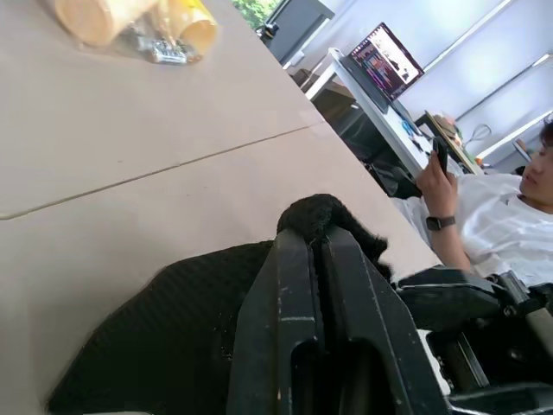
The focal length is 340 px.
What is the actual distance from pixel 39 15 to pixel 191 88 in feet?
0.458

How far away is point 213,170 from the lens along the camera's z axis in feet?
1.014

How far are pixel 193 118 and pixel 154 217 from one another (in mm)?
139

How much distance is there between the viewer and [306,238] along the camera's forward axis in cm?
8.4

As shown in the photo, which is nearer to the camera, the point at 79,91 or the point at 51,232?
the point at 51,232

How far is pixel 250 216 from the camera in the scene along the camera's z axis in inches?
12.09

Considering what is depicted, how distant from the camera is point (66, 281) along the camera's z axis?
17.1 cm

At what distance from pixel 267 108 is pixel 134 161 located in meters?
0.263

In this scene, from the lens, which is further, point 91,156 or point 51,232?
point 91,156

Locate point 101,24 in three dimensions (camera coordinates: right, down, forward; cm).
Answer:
(-14.3, -15.0, 27.2)

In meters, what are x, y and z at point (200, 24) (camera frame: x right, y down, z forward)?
(-0.081, -0.197, 0.360)

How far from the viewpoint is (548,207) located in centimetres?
87.8

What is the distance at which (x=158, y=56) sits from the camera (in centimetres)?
33.9

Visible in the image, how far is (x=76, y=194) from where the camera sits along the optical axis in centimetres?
20.4

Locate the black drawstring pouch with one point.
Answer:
(172, 328)

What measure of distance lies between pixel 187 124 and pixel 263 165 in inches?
3.72

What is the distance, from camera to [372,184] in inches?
24.76

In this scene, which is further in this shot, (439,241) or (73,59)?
(439,241)
